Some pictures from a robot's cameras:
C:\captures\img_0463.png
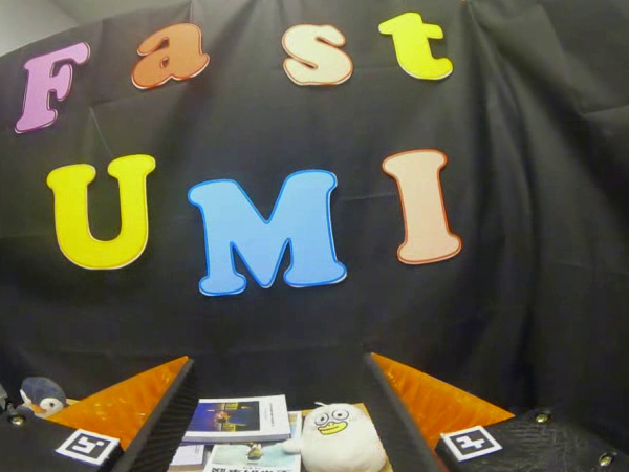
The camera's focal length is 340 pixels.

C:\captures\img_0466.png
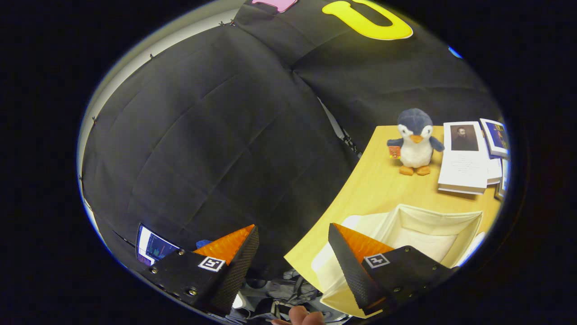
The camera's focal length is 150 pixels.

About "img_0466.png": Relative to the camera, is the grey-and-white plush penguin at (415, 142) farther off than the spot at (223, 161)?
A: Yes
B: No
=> B
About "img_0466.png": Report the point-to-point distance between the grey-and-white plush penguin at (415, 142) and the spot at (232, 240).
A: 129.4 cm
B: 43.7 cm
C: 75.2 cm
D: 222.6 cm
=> B
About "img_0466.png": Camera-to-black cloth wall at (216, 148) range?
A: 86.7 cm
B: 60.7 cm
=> B
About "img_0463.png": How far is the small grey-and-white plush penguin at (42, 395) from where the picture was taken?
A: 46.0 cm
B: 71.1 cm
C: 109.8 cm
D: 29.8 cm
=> A
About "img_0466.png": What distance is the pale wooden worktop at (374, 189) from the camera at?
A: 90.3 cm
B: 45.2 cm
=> B
